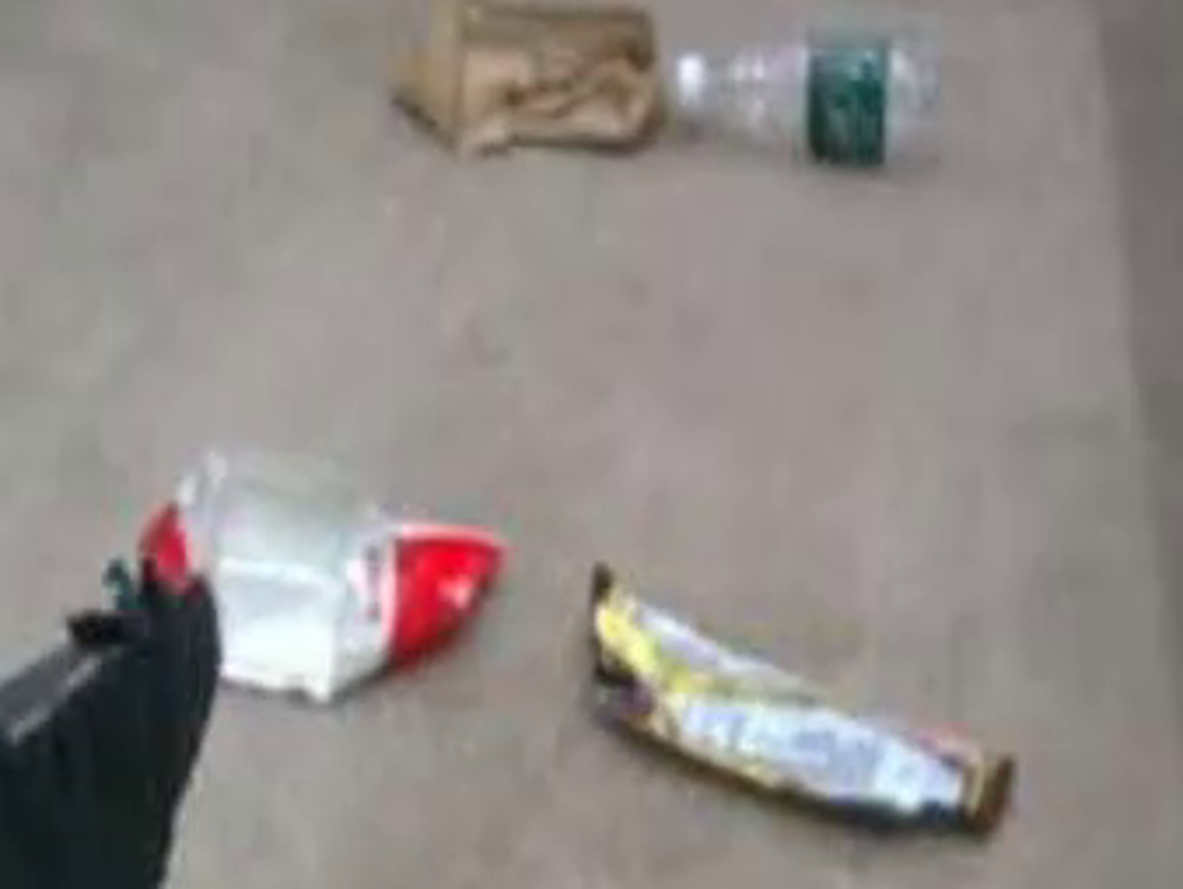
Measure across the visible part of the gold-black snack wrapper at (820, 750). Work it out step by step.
Actual size ~ 19.2 cm
Edges: (589, 640), (987, 830)
Size in pixels = sqrt((987 - 589)**2 + (830 - 640)**2) = 441 px
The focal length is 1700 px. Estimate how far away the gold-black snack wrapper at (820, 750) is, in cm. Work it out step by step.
Distance from the camera = focal length * actual size / size in pixels = 1700 * 19.2 / 441 = 74.0 cm
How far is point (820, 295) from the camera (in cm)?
104.9
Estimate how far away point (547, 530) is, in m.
0.866
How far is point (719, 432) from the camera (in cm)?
93.7
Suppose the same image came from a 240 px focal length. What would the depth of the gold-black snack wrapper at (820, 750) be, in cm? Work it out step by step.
Distance from the camera = focal length * actual size / size in pixels = 240 * 19.2 / 441 = 10.4 cm
